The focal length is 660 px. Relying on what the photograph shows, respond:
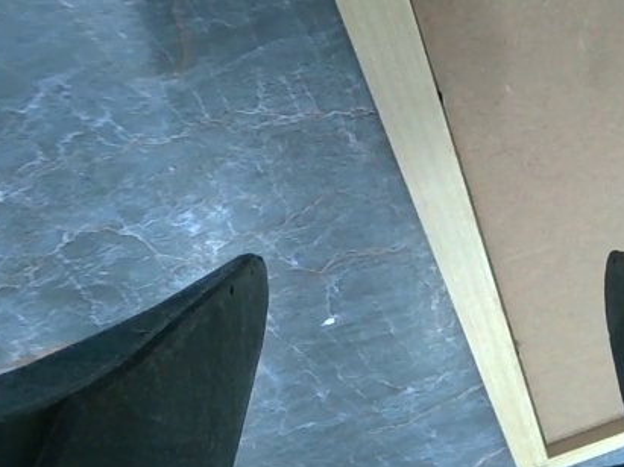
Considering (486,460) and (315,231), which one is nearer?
(315,231)

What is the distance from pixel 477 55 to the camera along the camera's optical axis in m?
0.165

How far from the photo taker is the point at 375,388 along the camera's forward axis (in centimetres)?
26.7

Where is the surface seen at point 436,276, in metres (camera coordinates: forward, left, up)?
(0.225, -0.043, -0.015)

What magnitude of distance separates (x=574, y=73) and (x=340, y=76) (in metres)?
0.065

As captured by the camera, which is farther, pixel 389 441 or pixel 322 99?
pixel 389 441

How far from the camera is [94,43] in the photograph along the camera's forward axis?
158 millimetres

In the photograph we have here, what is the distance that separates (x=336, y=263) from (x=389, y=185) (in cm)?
3.5

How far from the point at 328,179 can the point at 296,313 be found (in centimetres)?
5.8

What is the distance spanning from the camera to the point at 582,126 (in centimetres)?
18.4

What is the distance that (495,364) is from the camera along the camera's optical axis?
0.846ft

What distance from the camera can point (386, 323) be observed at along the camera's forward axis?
0.239 metres

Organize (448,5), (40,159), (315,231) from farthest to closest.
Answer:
(315,231) → (40,159) → (448,5)

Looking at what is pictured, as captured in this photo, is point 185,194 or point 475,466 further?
point 475,466

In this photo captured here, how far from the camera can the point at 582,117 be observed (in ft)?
0.596

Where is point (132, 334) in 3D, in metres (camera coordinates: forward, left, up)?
(0.104, 0.025, -0.014)

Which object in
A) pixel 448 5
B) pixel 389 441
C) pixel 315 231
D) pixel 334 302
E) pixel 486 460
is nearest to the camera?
pixel 448 5

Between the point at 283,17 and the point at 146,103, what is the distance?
1.59 inches

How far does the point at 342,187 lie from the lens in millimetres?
193

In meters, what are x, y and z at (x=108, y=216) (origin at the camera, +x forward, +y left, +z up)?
(0.193, 0.054, 0.005)

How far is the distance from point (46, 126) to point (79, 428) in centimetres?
11.1

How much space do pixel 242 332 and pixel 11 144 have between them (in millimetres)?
82

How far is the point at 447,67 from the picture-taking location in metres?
0.167
